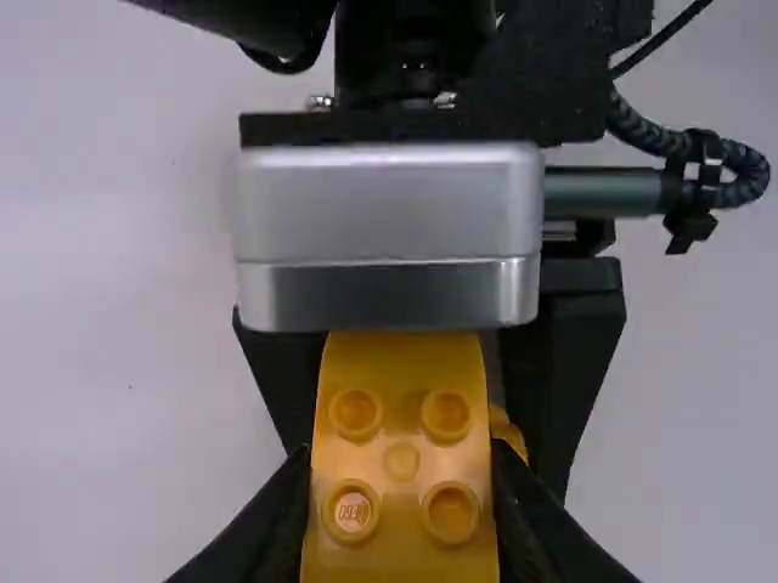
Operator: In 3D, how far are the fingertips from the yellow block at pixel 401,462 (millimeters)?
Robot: The yellow block at pixel 401,462 is 10 mm away.
